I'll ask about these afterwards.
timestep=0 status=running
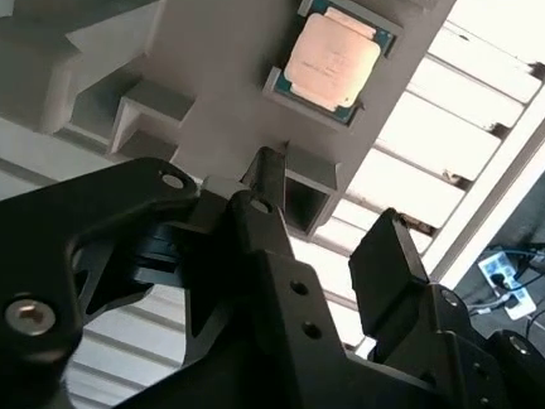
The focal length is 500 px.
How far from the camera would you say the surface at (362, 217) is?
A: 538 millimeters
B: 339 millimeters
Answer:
B
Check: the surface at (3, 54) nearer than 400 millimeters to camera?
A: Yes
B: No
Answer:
A
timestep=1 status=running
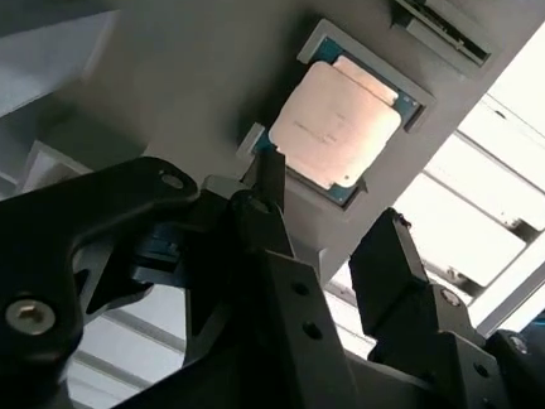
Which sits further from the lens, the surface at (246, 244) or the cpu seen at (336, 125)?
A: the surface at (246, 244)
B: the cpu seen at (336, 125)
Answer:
B
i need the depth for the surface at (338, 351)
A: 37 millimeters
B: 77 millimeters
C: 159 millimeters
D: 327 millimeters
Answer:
B
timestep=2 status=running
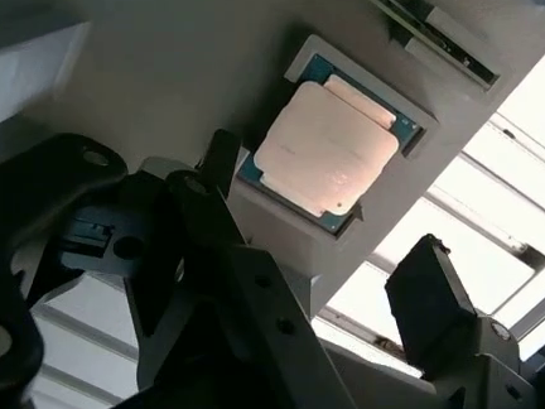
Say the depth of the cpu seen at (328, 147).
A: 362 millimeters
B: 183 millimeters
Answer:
B
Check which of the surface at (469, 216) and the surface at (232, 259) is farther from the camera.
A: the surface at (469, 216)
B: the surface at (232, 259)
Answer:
A
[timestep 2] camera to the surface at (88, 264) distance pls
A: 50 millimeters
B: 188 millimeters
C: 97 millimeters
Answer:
C
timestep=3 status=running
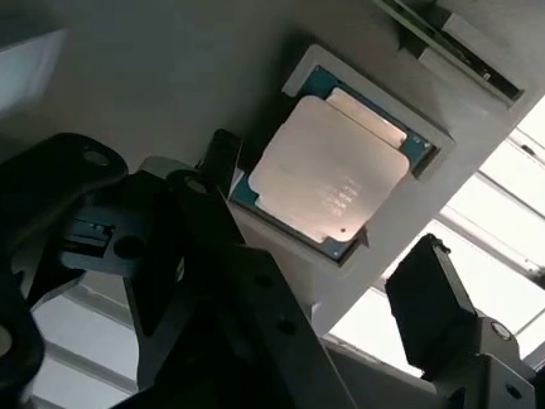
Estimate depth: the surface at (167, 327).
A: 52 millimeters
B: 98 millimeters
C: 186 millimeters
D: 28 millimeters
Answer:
B
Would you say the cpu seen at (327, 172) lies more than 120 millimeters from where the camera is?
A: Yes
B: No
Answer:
A
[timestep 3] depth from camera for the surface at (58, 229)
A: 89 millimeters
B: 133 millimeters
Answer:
A
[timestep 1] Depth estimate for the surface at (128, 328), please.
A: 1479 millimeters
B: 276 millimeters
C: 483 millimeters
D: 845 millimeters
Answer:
B
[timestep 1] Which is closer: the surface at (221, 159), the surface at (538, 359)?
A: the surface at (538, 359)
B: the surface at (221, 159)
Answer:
A
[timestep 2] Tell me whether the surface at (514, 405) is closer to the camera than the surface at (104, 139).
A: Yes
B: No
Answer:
A
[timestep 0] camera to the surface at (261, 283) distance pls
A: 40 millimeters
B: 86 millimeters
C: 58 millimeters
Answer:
B
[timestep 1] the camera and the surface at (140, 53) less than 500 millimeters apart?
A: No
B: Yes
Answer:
B
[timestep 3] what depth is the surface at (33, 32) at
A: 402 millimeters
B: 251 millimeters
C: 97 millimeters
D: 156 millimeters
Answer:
D
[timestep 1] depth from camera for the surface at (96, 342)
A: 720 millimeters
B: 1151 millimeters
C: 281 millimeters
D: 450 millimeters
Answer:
C
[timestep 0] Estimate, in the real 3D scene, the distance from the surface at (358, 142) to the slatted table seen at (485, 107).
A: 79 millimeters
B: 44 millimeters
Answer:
A
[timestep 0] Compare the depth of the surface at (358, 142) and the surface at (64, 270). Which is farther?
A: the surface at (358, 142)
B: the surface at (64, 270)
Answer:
A
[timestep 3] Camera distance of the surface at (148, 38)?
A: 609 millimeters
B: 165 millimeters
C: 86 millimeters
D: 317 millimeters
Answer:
B
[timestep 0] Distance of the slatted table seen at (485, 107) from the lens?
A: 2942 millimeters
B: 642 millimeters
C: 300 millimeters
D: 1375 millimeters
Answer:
C
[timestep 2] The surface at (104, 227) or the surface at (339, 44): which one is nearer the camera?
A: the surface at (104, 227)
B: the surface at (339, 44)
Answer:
A
